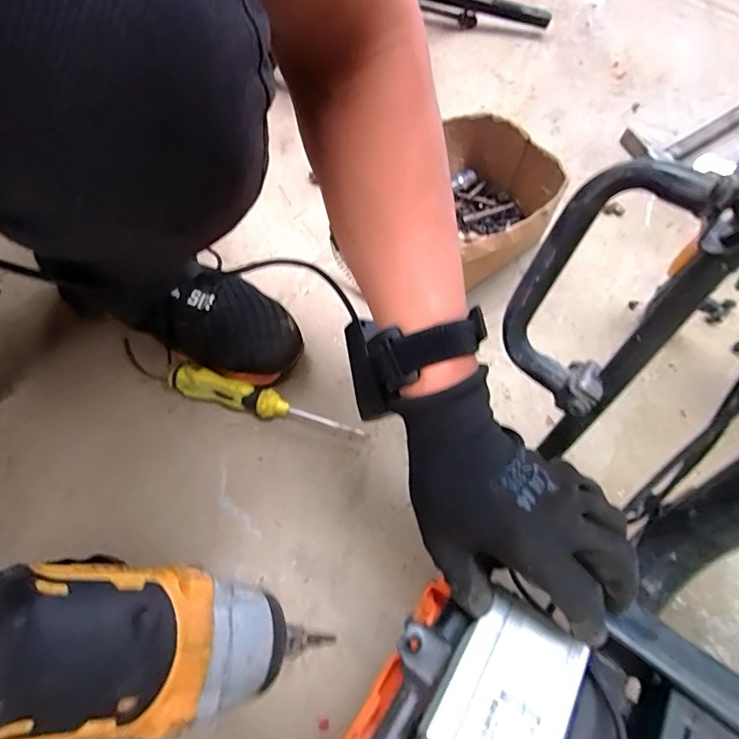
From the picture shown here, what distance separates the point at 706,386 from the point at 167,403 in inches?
22.62

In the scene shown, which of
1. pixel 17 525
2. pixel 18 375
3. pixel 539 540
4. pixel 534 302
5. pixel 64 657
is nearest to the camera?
pixel 64 657

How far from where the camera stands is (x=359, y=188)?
10.37 inches

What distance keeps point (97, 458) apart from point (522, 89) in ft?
2.498

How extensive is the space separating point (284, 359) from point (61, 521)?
0.246m

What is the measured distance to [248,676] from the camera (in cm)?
20.5

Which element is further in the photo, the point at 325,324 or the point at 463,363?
the point at 325,324

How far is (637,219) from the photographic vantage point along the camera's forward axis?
0.616 metres

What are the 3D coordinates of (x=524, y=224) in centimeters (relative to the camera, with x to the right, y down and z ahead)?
(16.1, -15.0, 48.8)

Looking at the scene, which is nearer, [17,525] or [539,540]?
[539,540]

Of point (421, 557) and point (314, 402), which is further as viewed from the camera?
point (314, 402)

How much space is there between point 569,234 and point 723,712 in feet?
0.978

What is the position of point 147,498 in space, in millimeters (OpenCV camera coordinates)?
(-209, 121, 441)

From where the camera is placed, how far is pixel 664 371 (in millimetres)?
526

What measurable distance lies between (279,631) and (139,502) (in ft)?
0.902

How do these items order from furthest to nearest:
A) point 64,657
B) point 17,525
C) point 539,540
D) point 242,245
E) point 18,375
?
1. point 242,245
2. point 18,375
3. point 17,525
4. point 539,540
5. point 64,657

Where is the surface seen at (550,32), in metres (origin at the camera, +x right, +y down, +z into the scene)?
(0.306, -0.570, 0.797)

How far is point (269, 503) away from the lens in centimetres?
44.5

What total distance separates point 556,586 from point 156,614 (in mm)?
198

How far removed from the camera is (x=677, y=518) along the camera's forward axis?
309 millimetres

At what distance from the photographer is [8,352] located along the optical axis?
476 millimetres

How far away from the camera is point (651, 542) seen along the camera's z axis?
320 millimetres

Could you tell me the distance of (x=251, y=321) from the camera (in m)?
0.454
